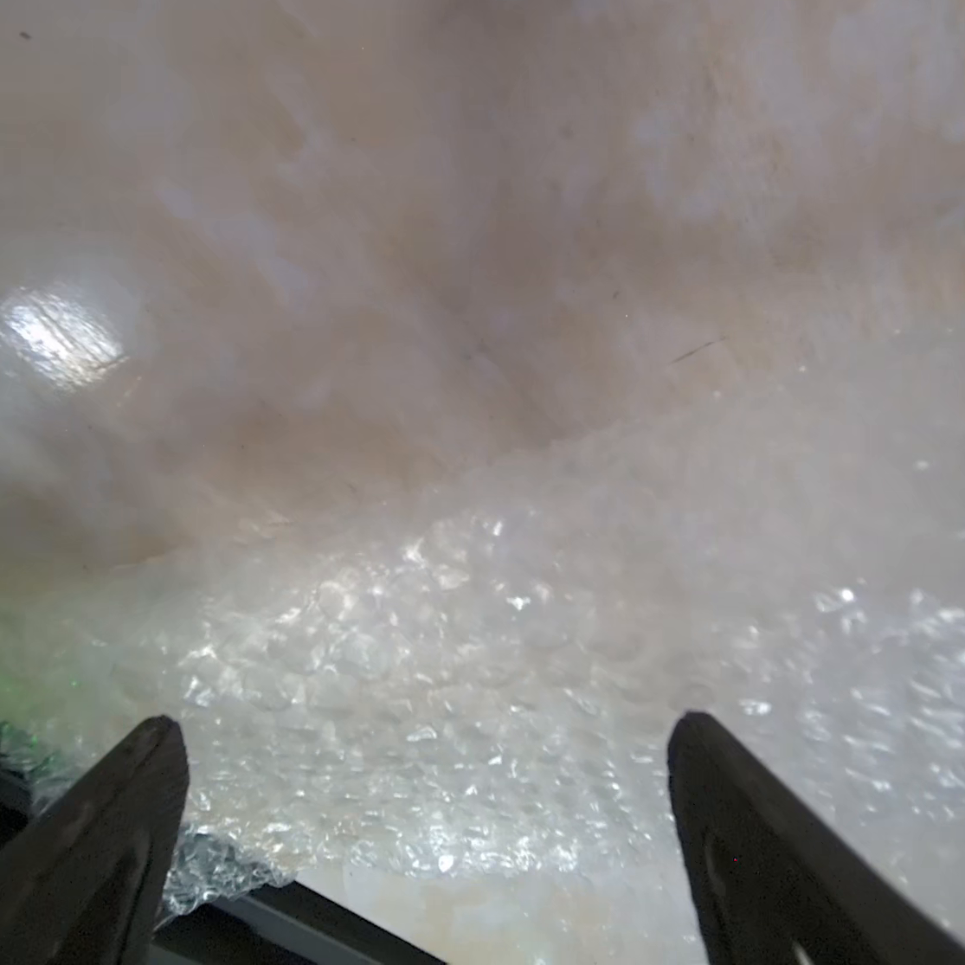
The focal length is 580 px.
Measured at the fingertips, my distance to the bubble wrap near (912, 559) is 15.1 cm.
